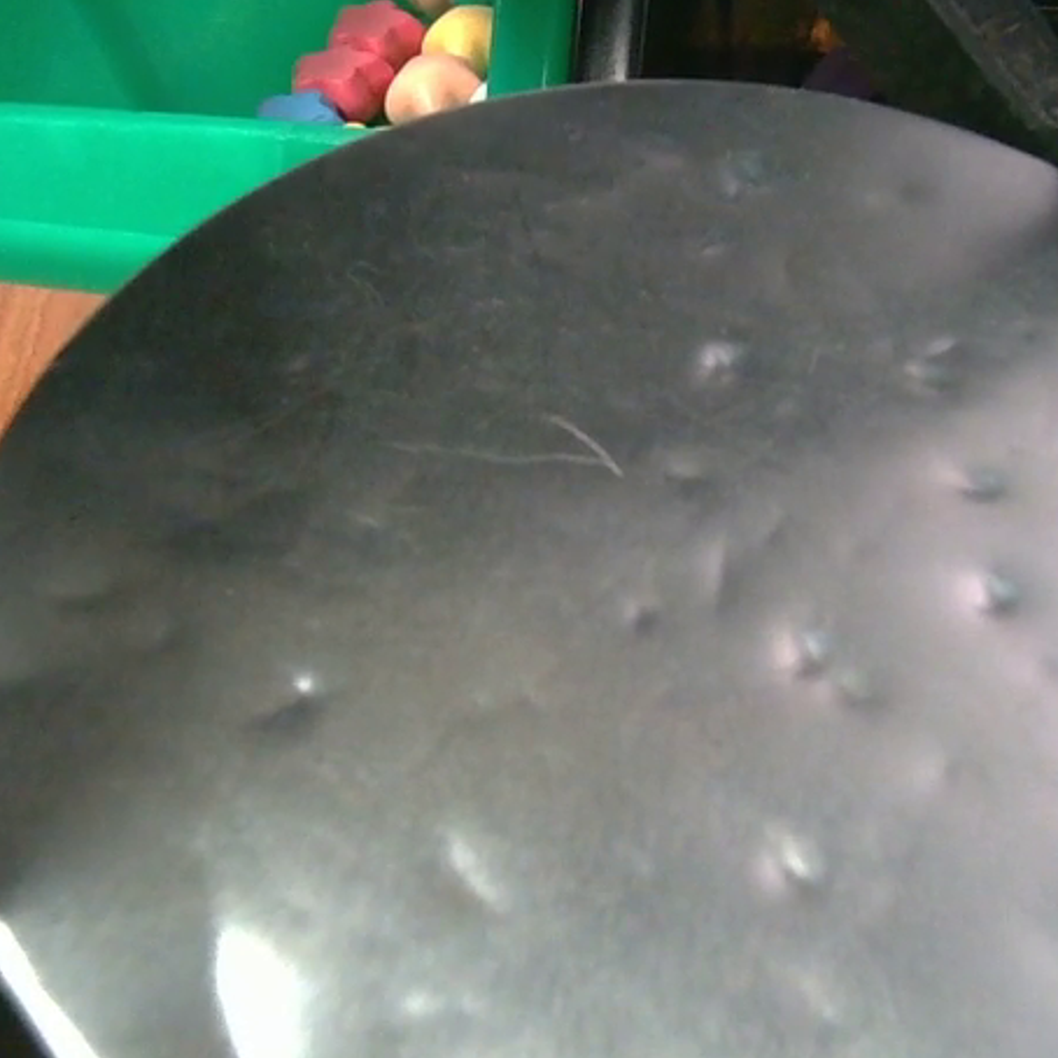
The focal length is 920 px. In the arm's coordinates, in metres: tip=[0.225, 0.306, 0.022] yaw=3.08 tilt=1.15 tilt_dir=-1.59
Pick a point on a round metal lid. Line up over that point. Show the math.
Round metal lid: pixel (681, 593)
Spot straight below the gripper: (675, 862)
Gap right in the picture ≈ 0.005 m
Gap up in the picture ≈ -0.008 m (measured parallel to the ground, though from here the point appears above the landing spot)
Picture right, in the arm's axes = (cos(yaw), sin(yaw)) = (cos(3.08), sin(3.08)) = (-0.998, 0.062)
Picture up, in the arm's axes = (-sin(yaw), cos(yaw)) = (-0.062, -0.998)
Move = gap right × picture right + gap up × picture up = 0.005 × (-0.998, 0.062) + (-0.008) × (-0.062, -0.998) = (-0.004, 0.008) m
Target = tip + move = (0.225, 0.306) + (-0.004, 0.008) = (0.221, 0.314) m
Distance to move = √((-0.004)² + 0.008²) = 0.009 m
Already lined up (within 0.02 m)? 0.009 < 0.02, so yes
